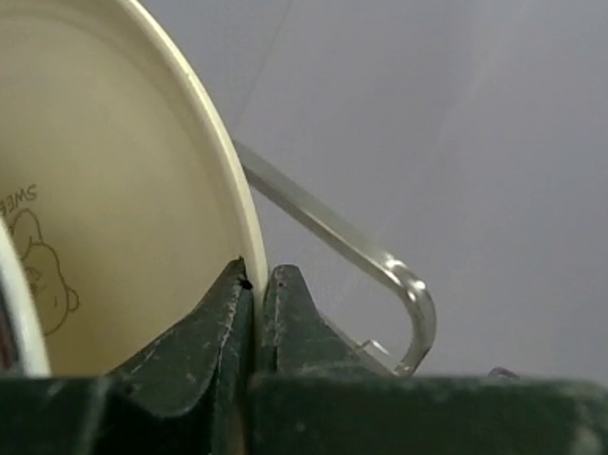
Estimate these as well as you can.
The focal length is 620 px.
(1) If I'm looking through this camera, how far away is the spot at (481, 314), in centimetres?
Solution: 77.5 cm
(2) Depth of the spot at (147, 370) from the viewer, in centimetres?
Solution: 8.2 cm
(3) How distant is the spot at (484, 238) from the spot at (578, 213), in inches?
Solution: 4.3 in
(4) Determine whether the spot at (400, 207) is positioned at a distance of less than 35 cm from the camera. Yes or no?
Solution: no
